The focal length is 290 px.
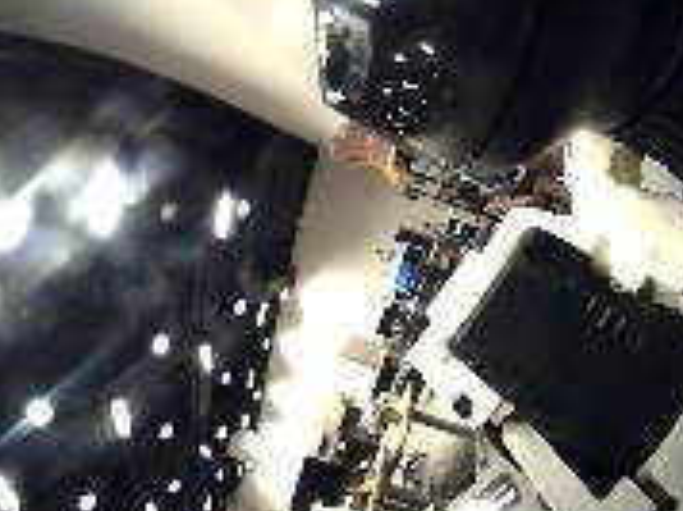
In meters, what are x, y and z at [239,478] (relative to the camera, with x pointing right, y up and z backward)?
(-2.649, -5.442, -5.750)

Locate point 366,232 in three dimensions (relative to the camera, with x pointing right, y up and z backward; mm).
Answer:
(479, 455, -5622)

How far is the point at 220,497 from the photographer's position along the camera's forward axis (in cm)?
528.6

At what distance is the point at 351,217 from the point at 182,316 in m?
3.548

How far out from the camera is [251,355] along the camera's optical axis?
5.759m

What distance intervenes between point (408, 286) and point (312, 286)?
218.1 centimetres

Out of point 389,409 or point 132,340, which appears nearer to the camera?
point 389,409

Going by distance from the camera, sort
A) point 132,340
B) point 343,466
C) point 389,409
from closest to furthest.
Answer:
point 343,466
point 389,409
point 132,340

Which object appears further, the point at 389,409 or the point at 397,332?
the point at 397,332

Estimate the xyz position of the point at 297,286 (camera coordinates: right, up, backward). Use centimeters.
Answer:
(-94.9, -64.5, -614.8)

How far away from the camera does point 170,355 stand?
3767 millimetres

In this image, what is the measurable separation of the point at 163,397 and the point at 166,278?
6.306 ft

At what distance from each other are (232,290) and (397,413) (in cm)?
354.6

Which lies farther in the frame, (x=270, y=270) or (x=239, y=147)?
(x=270, y=270)

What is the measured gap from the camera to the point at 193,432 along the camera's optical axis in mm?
4396

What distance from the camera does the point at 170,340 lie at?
12.169ft

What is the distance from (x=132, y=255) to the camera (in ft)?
9.575

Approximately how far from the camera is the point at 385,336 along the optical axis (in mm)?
5314

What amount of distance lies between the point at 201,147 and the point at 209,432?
5.110m

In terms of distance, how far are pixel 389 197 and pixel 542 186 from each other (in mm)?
4732

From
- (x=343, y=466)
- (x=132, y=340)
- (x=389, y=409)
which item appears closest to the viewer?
(x=343, y=466)

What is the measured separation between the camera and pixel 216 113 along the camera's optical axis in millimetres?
3471

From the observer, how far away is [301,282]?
6.122 meters
